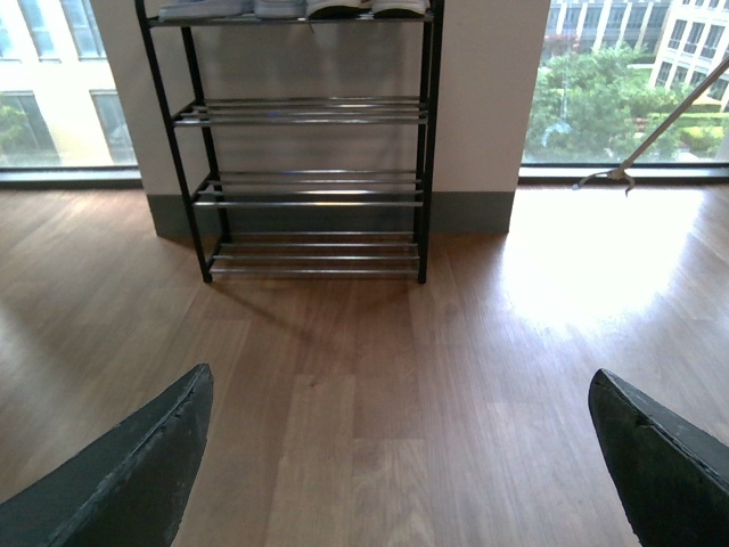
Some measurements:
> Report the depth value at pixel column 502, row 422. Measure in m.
0.727 m
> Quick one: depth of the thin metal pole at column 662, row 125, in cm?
128.4 cm
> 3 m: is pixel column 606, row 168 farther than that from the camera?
Nope
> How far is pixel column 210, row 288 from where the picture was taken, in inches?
41.2 in
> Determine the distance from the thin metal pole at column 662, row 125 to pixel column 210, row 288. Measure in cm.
131.5 cm
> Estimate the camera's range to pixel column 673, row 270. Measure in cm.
106.9 cm
